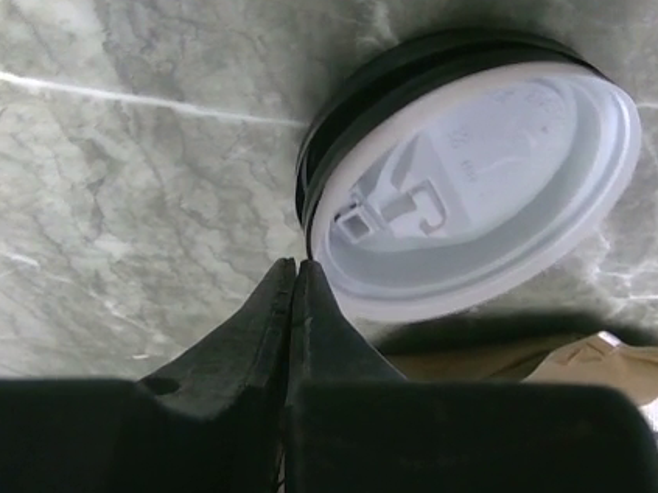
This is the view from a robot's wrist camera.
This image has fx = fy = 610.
Compute the depth of the spot at (520,45) in camera coordinates. I need it in inches. Format: JSON
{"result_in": 5.7}

When you look at this photo, can you tell me which of the two, the spot at (627,283) or the spot at (431,182), is positioned farther away from the camera that took it? Format: JSON
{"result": "spot at (627,283)"}

Tell me the distance from the camera to the spot at (98,220). I need it in inches. Format: JSON
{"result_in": 7.7}

Tell me the distance from the camera to the spot at (406,25). I need it in inches. Format: JSON
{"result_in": 5.8}

Work out how far the spot at (400,22) is from the camera's viewpoint. I need it in inches. Format: JSON
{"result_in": 5.8}

